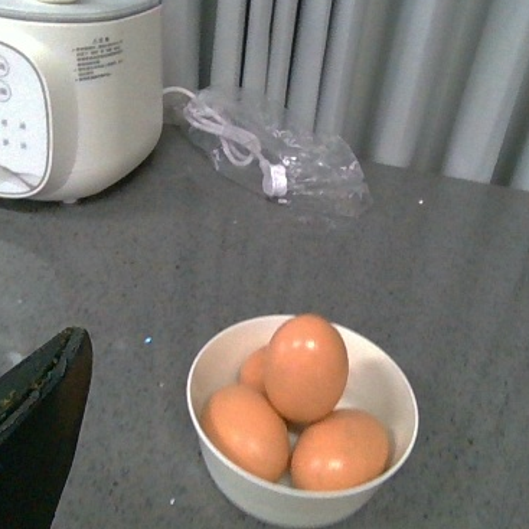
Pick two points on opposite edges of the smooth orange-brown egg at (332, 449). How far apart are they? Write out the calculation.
Actual size ≈ 4.5 cm
Opposite edges: (294, 449), (388, 449)
Size in pixels = 388 - 294 = 94 px
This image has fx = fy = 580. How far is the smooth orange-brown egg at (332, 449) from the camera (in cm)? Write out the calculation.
Distance from the camera = focal length · actual size / size in pixels = 580 · 4.5 / 94 = 27.8 cm
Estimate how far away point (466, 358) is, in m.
0.403
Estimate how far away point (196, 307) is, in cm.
41.3
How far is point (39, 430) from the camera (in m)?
0.081
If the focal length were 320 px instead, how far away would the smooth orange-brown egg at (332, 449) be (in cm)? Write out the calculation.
Distance from the camera = focal length · actual size / size in pixels = 320 · 4.5 / 94 = 15.3 cm
